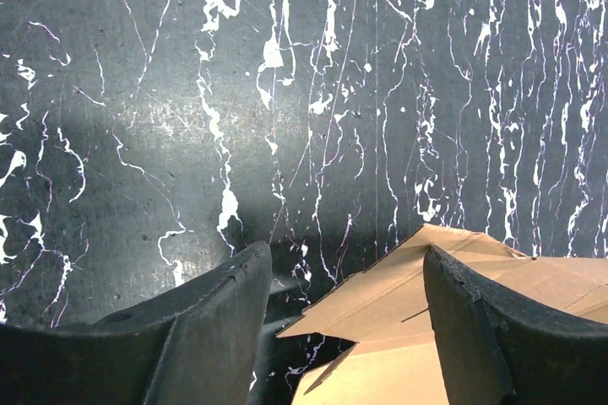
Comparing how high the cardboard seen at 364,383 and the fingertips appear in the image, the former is lower.
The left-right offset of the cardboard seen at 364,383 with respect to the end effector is 1.4 centimeters right.
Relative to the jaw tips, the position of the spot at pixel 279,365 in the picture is lower.
